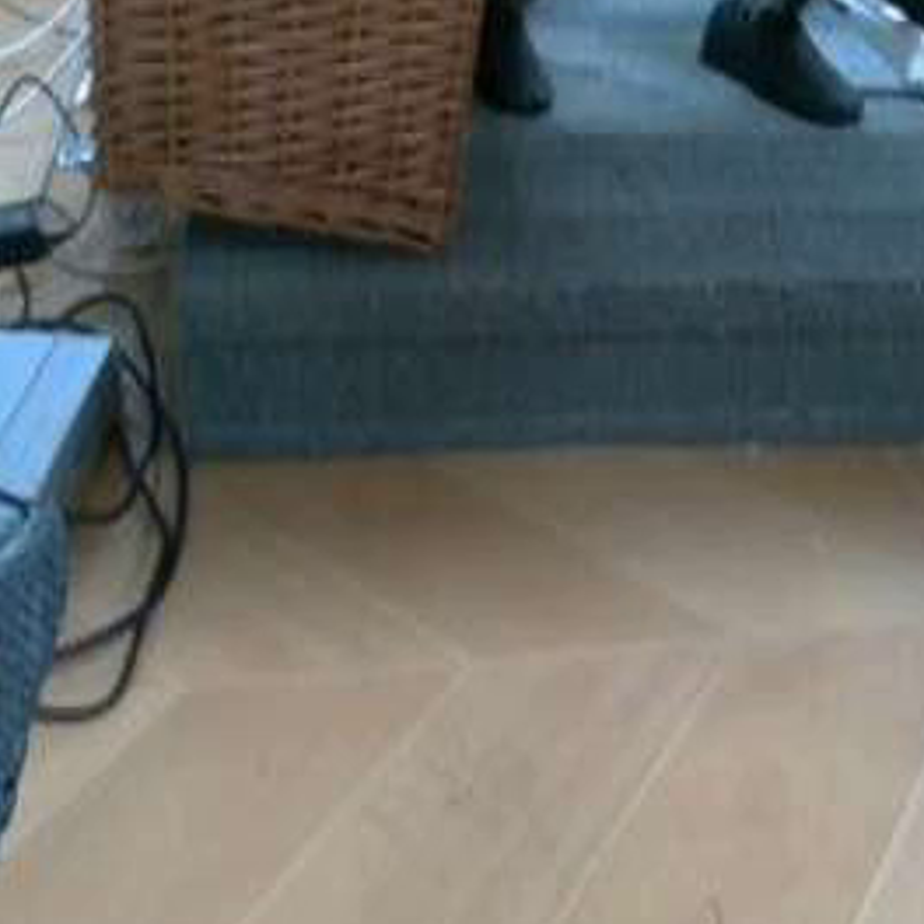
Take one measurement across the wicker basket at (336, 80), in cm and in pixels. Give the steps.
Physical size ≈ 28.8 cm
Edge pixels: (97, 41), (470, 103)
Size in the image = √((470 − 97)² + (103 − 41)²) = 378 px
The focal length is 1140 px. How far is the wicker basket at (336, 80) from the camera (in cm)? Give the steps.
Distance from the camera = focal length × physical size ÷ size in the image = 1140 × 28.8 ÷ 378 = 86.9 cm
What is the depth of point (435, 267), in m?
0.933
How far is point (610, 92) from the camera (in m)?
1.203
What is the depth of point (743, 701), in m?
0.790
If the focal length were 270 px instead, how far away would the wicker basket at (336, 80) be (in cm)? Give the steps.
Distance from the camera = focal length × physical size ÷ size in the image = 270 × 28.8 ÷ 378 = 20.6 cm
